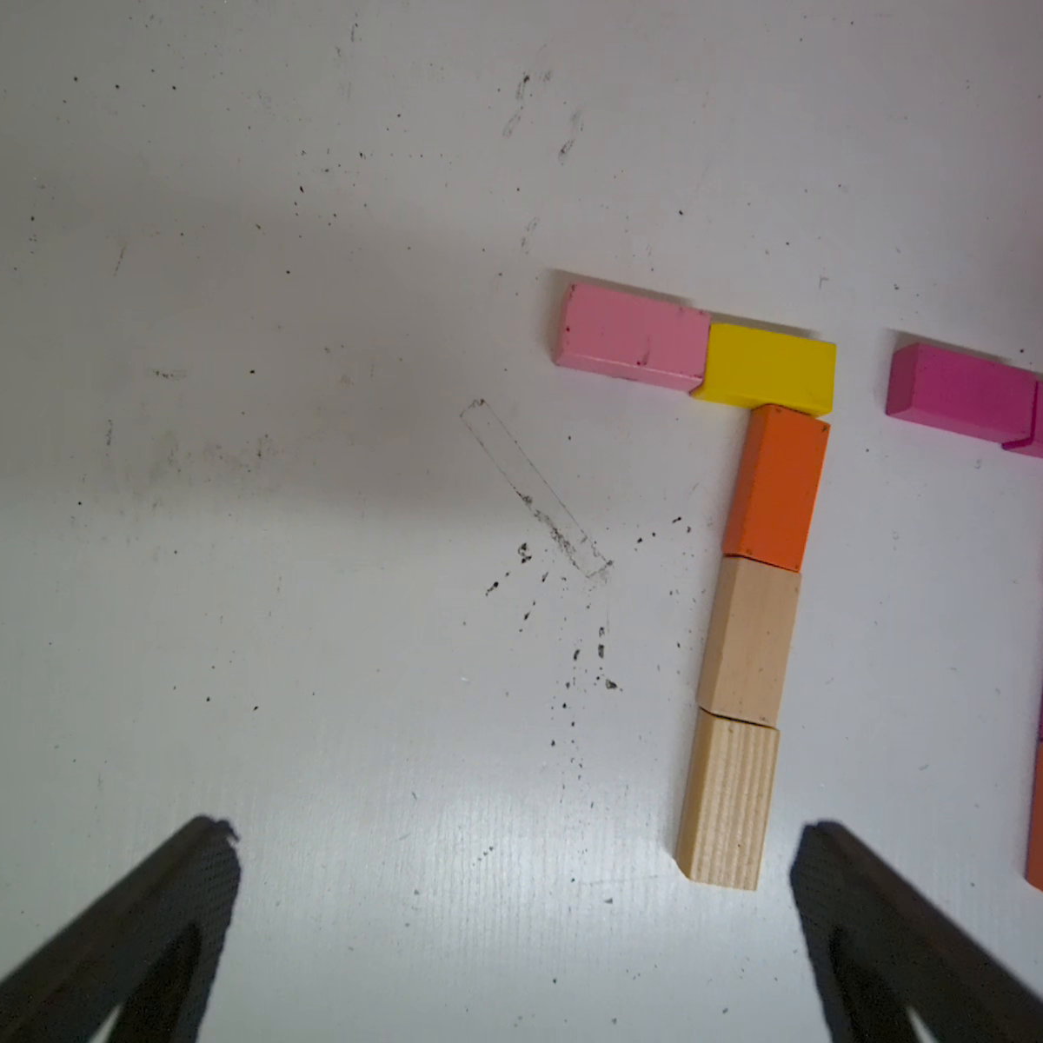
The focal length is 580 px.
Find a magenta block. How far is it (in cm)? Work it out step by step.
Location: (959, 393)
Edge pixels: (889, 375), (1032, 410)
Apparent span = sqrt((1032 - 889)^2 + (410 - 375)^2) = 147 px
Actual span: about 6.3 cm
Depth = focal length * actual span / apparent span = 580 * 6.3 / 147 = 24.9 cm
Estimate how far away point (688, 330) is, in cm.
23.6
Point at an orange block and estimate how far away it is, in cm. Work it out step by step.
Location: (779, 475)
Edge pixels: (760, 560), (793, 410)
Apparent span = sqrt((793 - 760)^2 + (560 - 410)^2) = 154 px
Actual span: about 6.0 cm
Depth = focal length * actual span / apparent span = 580 * 6.0 / 154 = 22.6 cm
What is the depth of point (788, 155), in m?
0.262
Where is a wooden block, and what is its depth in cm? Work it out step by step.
Location: (733, 758)
Edge pixels: (686, 794), (769, 807)
Apparent span = sqrt((769 - 686)^2 + (807 - 794)^2) = 84 px
Actual span: about 3.3 cm
Depth = focal length * actual span / apparent span = 580 * 3.3 / 84 = 22.8 cm
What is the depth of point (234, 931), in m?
0.217
